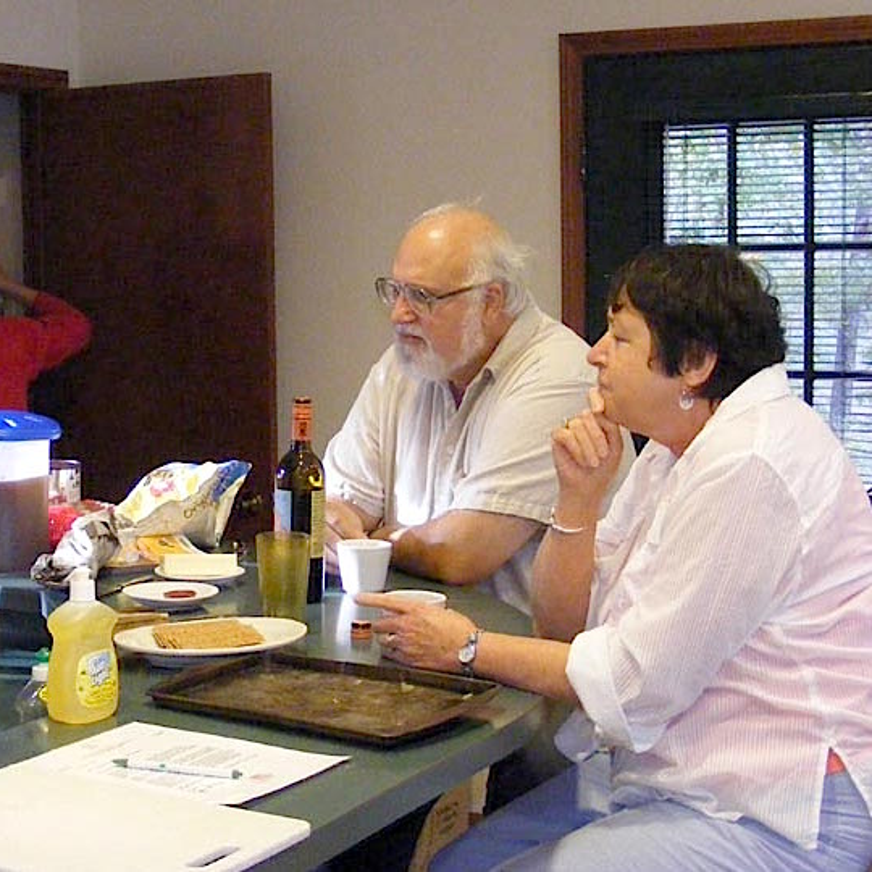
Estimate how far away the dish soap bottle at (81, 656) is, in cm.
200.6
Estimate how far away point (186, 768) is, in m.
1.858
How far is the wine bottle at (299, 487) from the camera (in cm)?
265.4
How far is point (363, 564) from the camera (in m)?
2.658
